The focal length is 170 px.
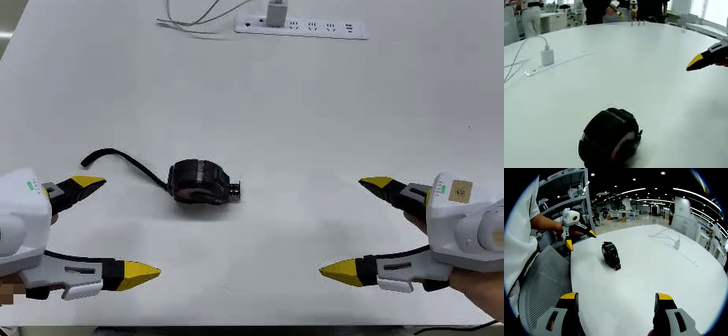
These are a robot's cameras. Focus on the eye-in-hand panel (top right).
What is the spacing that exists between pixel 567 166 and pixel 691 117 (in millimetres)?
268

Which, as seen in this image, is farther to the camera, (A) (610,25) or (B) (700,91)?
(A) (610,25)

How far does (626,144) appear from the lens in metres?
0.205

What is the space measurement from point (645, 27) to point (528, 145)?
4.464 ft

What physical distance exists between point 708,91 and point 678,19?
4.474 metres

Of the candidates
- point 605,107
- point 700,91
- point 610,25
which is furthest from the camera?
point 610,25

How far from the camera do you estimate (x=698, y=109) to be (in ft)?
1.192

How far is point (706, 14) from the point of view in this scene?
4605mm

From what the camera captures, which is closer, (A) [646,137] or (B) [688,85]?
(A) [646,137]

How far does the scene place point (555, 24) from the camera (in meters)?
3.032

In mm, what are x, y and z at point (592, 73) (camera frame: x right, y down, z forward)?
(-70, -33, 498)

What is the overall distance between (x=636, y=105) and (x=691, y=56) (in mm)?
532

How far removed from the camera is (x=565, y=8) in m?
4.719

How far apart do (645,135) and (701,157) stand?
0.357ft

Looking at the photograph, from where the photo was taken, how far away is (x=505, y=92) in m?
0.401

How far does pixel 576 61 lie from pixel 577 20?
4.940 metres

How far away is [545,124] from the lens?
0.972 ft

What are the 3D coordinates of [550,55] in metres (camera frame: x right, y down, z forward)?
(-0.222, -0.104, 0.546)

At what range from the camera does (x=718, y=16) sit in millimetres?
4373

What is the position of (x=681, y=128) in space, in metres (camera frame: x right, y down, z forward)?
(0.127, 0.084, 0.301)

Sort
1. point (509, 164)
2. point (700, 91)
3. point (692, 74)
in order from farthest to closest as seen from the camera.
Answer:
point (692, 74), point (700, 91), point (509, 164)

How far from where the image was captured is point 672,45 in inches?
35.46
